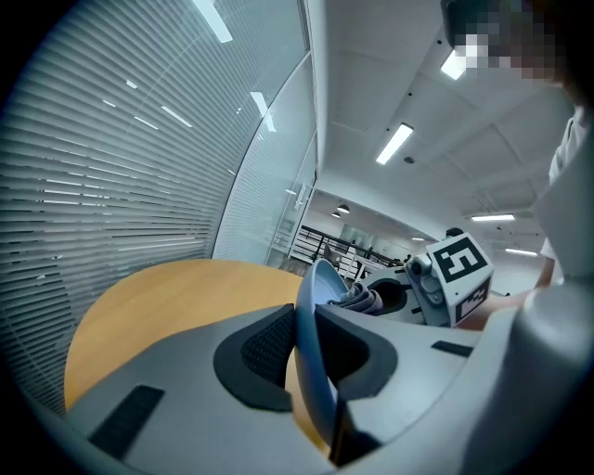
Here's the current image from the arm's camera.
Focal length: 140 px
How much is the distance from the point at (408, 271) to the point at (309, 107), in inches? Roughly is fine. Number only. 68
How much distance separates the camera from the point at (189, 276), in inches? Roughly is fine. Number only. 17
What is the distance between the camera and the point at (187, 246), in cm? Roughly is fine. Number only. 56
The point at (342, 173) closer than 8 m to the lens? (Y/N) Y
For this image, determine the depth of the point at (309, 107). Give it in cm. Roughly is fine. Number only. 115
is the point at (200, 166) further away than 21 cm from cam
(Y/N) Y
